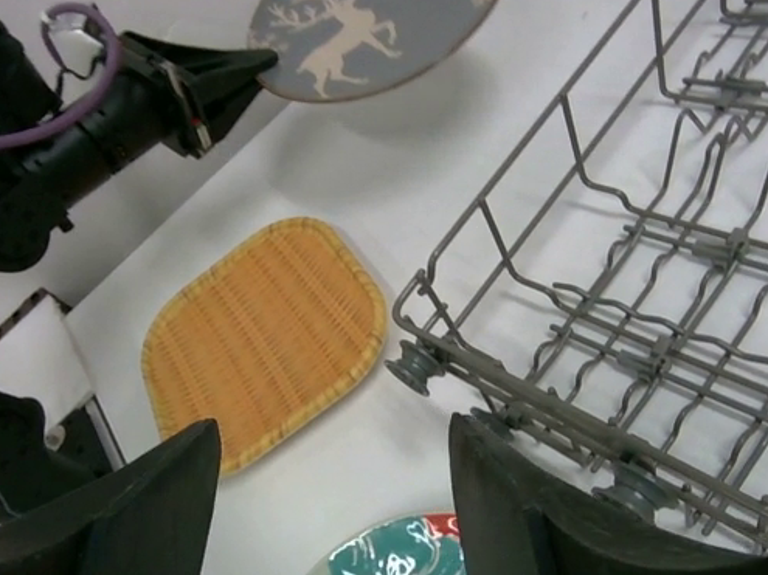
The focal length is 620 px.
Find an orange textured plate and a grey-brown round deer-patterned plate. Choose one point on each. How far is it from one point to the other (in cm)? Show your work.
Orange textured plate: pixel (278, 332), depth ~ 48.3 cm
Grey-brown round deer-patterned plate: pixel (349, 37), depth ~ 45.0 cm
Difference in the image plane ~ 22.4 cm
Depth difference = 48.3 - 45.0 = 3.3 cm
Distance = sqrt(difference in the image plane**2 + depth difference**2) = sqrt(22.4**2 + 3.3**2) = 22.6 cm
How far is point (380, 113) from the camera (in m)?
0.574
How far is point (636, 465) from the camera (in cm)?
24.6
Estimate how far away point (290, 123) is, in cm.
64.5
